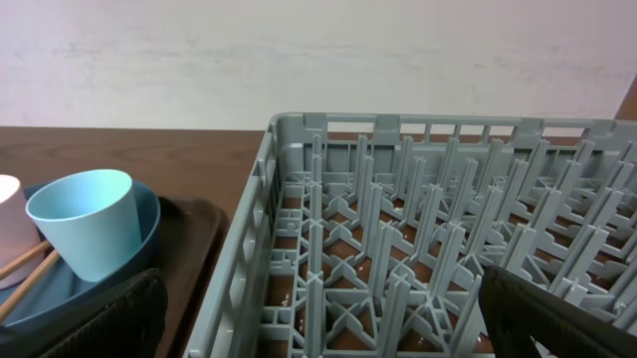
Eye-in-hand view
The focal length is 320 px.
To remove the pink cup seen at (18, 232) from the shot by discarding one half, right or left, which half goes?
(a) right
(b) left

b

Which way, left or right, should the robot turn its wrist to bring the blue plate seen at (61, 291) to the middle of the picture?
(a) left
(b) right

a

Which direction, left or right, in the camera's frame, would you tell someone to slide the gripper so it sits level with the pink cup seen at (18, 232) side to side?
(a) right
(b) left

b

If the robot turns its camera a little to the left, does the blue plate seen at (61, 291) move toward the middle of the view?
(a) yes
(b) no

a

